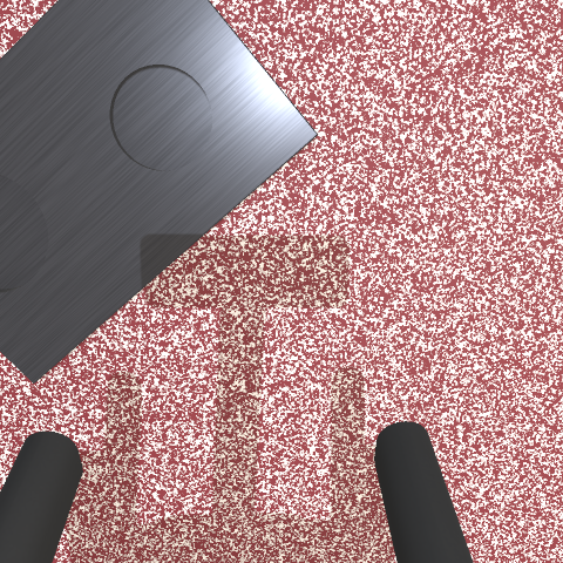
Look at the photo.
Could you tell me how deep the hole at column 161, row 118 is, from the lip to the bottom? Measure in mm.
4
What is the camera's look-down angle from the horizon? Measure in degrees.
77
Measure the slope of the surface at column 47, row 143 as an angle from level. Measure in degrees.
0
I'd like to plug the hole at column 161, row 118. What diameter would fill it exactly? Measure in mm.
36
